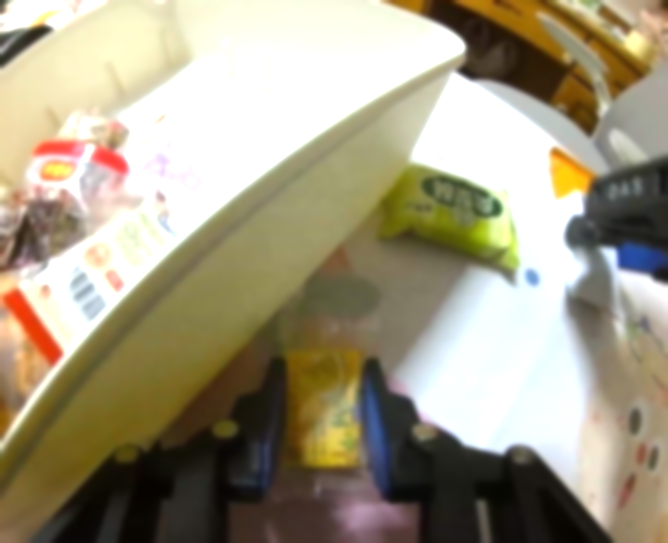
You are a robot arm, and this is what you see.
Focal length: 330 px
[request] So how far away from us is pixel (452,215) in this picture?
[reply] Roughly 13.7 centimetres
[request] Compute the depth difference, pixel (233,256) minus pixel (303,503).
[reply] Roughly -3.1 centimetres
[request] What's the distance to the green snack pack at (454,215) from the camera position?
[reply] Roughly 13.7 centimetres
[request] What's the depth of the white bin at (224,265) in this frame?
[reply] Roughly 6.4 centimetres
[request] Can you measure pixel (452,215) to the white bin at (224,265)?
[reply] Roughly 10.7 centimetres
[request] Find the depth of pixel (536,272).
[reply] Roughly 14.9 centimetres
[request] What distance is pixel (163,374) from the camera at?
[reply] Roughly 7.0 centimetres
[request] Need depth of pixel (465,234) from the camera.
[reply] Roughly 13.6 centimetres
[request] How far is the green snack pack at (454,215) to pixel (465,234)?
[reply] Roughly 1.0 centimetres
